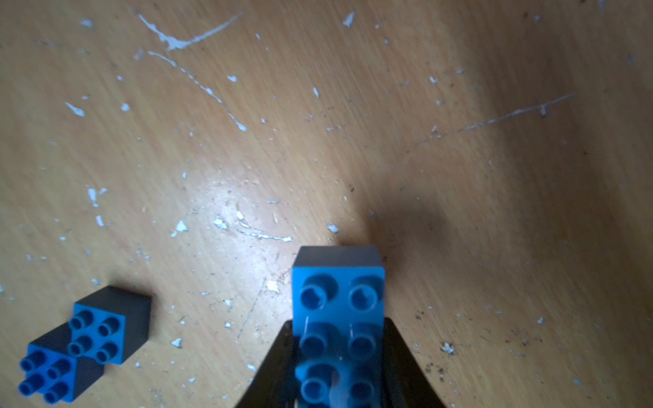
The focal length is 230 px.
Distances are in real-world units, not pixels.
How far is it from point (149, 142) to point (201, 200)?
0.144ft

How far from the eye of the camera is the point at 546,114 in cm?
12.2

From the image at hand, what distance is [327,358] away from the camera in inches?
2.90

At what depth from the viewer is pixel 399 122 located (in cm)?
12.7

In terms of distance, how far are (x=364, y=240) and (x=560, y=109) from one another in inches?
4.84

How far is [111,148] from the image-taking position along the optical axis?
5.47 inches

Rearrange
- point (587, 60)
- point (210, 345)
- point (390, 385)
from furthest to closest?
point (210, 345)
point (587, 60)
point (390, 385)

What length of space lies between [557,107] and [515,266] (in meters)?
0.08

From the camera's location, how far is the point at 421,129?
0.414 ft

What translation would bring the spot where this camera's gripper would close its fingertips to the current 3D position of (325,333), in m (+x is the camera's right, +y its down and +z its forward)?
(-0.002, -0.011, -0.021)

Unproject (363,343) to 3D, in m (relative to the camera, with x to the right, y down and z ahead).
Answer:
(0.011, 0.043, 0.075)

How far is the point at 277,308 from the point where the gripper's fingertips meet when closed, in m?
0.06

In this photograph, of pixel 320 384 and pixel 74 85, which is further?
pixel 74 85

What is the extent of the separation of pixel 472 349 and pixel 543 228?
8.0 cm

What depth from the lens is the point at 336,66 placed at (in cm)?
12.4

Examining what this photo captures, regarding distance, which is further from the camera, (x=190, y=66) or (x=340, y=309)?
(x=190, y=66)

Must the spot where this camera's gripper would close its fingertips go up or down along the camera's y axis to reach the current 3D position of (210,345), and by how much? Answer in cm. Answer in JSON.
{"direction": "down", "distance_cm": 3.9}

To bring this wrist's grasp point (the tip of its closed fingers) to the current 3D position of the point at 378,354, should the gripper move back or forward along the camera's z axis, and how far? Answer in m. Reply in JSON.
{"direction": "back", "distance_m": 0.021}

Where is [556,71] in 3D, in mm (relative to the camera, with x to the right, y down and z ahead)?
(118, -64, 119)

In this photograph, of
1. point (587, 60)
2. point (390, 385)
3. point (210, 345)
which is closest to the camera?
point (390, 385)

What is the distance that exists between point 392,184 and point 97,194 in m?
0.18

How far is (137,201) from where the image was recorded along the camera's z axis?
14.3cm

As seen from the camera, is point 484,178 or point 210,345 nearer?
point 484,178

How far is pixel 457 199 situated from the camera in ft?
0.43

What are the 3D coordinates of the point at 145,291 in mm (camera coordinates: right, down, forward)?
(-122, 55, 151)

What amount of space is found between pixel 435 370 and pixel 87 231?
240 millimetres

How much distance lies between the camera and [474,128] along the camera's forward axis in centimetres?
12.5
